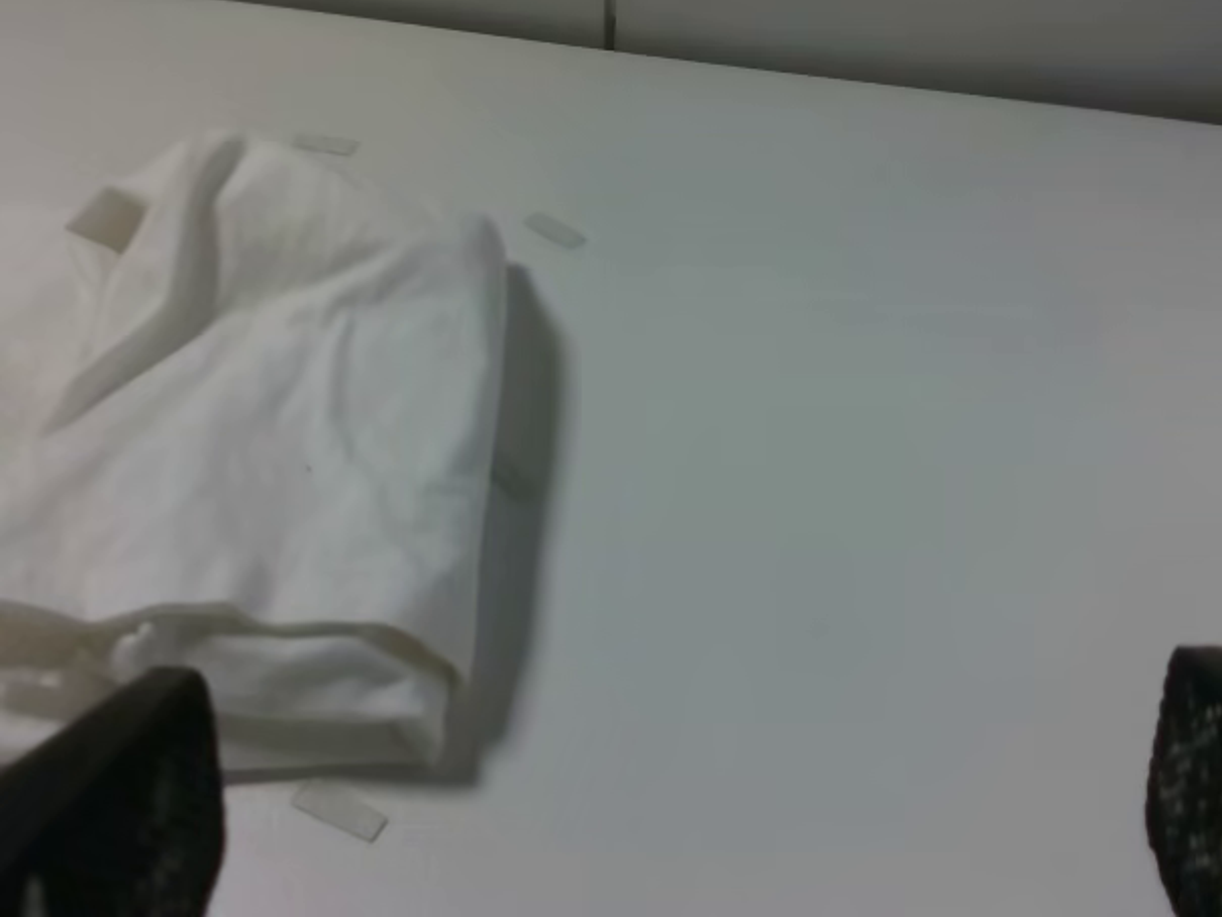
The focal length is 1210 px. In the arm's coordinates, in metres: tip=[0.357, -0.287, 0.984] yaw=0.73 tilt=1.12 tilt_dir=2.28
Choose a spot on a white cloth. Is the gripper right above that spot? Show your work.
White cloth: at (249, 380)
Where the gripper would land: below the picture
Offset right in the picture ≈ -0.126 m
Offset up in the picture ≈ 0.222 m
Picture right, in the arm's axes = (cos(yaw), sin(yaw)) = (cos(0.73), sin(0.73)) = (0.745, 0.667)
Picture up, in the arm's axes = (-sin(yaw), cos(yaw)) = (-0.667, 0.745)
Move = offset right · picture right + offset up · picture up = -0.126 · (0.745, 0.667) + 0.222 · (-0.667, 0.745) = (-0.242, 0.081) m
Target = tip + move = (0.357, -0.287) + (-0.242, 0.081) = (0.115, -0.206) m
Length of the move = √((-0.242)² + 0.081²) = 0.255 m
Lined up (within 0.02 m)? 0.255 ≥ 0.02, so no
